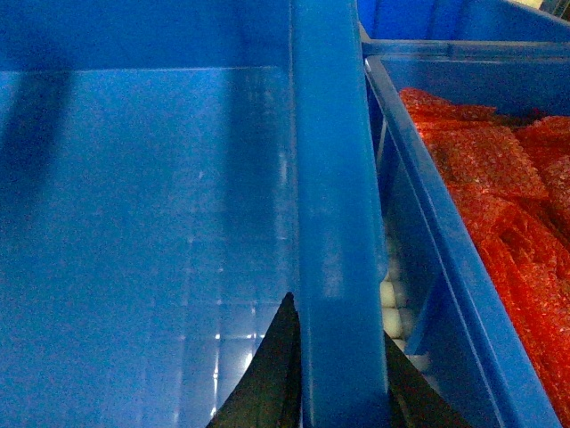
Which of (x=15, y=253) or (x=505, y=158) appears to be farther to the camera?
(x=505, y=158)

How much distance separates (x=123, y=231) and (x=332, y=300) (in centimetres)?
20.2

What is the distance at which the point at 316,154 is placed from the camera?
79mm

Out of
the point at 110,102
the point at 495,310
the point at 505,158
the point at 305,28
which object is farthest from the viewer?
the point at 505,158

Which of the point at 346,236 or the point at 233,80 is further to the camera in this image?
the point at 233,80

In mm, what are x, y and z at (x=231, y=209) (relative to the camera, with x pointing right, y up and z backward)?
(-42, 8, -252)

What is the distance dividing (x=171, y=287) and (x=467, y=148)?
14.57 inches

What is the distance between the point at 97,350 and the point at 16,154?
17.8cm

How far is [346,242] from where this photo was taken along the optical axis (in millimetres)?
72

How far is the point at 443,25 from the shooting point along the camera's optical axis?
74.8 cm

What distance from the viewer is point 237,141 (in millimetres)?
275

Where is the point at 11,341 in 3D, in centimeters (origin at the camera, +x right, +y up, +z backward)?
(-17.5, -7.5, -22.2)

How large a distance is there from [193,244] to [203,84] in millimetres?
141

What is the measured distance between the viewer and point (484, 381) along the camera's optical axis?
0.166 metres

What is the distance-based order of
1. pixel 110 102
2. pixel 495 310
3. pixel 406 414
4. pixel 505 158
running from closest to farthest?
pixel 406 414 → pixel 495 310 → pixel 110 102 → pixel 505 158

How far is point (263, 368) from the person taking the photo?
69 millimetres

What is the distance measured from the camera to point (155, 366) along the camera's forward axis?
210mm

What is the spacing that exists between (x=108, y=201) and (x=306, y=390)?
23.0cm

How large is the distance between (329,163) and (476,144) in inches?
16.33

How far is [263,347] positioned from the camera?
75 millimetres

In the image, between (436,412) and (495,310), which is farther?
(495,310)

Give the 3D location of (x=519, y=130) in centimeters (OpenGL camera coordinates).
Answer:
(29.5, 11.7, -45.6)

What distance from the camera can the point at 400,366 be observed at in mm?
70
